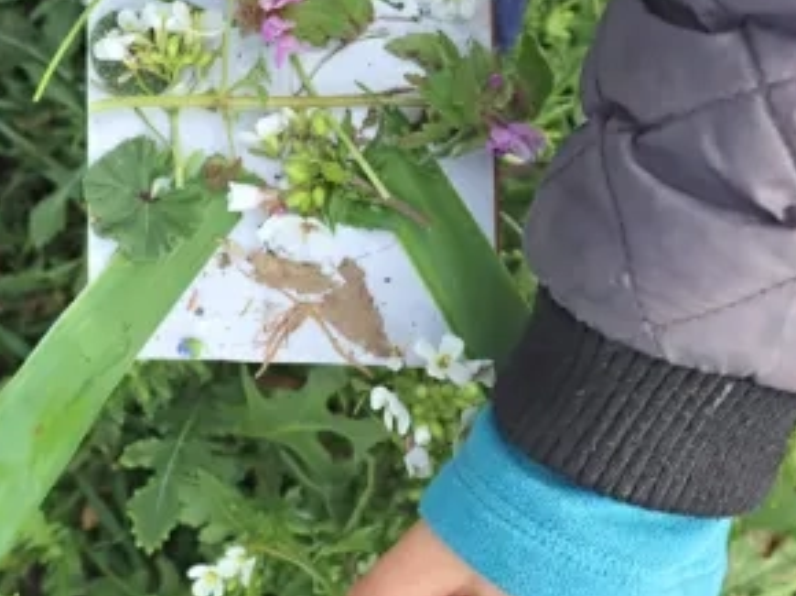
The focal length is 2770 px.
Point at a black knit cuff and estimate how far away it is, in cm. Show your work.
Location: (640, 421)
Edges: (500, 374), (778, 468)
Apparent size = √((778 − 500)² + (468 − 374)²) = 293 px
Real size ≈ 7.2 cm
Depth = focal length × real size ÷ apparent size = 2770 × 7.2 ÷ 293 = 68.1 cm
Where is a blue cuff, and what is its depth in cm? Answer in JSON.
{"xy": [575, 545], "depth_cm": 68.1}
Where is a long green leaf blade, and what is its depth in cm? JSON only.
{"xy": [28, 443], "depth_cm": 75.4}
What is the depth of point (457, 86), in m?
0.735
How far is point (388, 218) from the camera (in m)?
0.741
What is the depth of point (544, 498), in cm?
68.4
